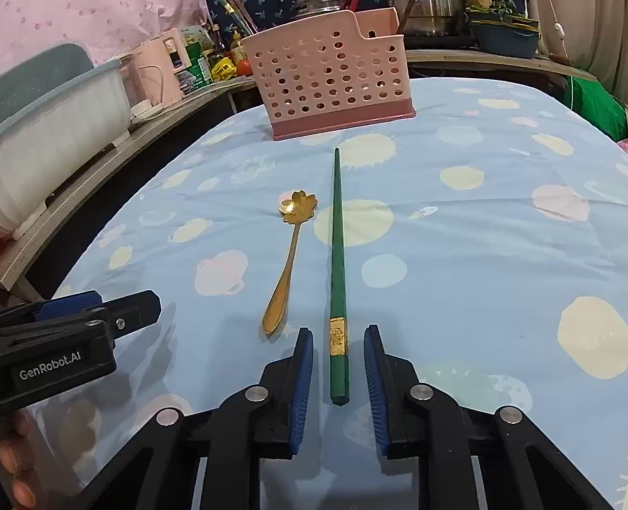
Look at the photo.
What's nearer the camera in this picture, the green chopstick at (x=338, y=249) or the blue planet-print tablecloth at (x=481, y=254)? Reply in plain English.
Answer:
Of the green chopstick at (x=338, y=249) and the blue planet-print tablecloth at (x=481, y=254), the camera is closer to the blue planet-print tablecloth.
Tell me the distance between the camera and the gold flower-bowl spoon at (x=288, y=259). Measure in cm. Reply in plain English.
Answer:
The scene depth at the gold flower-bowl spoon at (x=288, y=259) is 18.3 cm.
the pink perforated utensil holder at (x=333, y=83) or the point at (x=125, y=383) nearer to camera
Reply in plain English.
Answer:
Out of the pink perforated utensil holder at (x=333, y=83) and the point at (x=125, y=383), closest to the camera is the point at (x=125, y=383).
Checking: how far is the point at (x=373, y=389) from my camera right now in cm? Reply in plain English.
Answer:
The z-distance from the camera to the point at (x=373, y=389) is 8.8 cm.
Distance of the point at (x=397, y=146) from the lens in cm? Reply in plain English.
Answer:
The depth of the point at (x=397, y=146) is 26.1 cm.
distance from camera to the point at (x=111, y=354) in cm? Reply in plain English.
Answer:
The point at (x=111, y=354) has a depth from the camera of 9.8 cm.
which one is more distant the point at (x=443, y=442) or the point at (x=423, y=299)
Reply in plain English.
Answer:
Of the pair the point at (x=443, y=442) and the point at (x=423, y=299), the one farther out is the point at (x=423, y=299).
